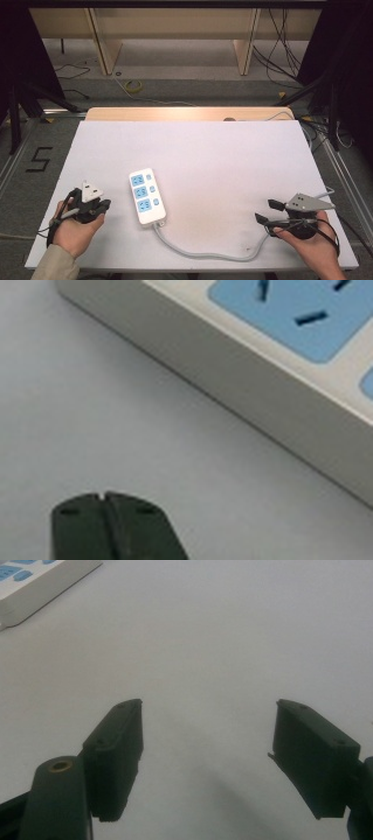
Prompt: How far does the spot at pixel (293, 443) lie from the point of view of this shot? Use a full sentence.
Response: The distance from the camera to the spot at pixel (293, 443) comes out to 171 mm.

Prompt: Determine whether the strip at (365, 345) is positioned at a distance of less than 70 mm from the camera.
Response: no

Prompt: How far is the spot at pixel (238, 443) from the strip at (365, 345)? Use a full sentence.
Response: The straight-line distance between the spot at pixel (238, 443) and the strip at (365, 345) is 40 mm.

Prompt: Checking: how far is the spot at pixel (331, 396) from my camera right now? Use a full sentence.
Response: The distance between the lens and the spot at pixel (331, 396) is 151 mm.

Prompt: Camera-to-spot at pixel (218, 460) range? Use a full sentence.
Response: The camera sees the spot at pixel (218, 460) at a depth of 174 mm.

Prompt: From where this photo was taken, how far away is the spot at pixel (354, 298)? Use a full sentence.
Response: Along the camera's viewing axis, the spot at pixel (354, 298) is 165 mm out.

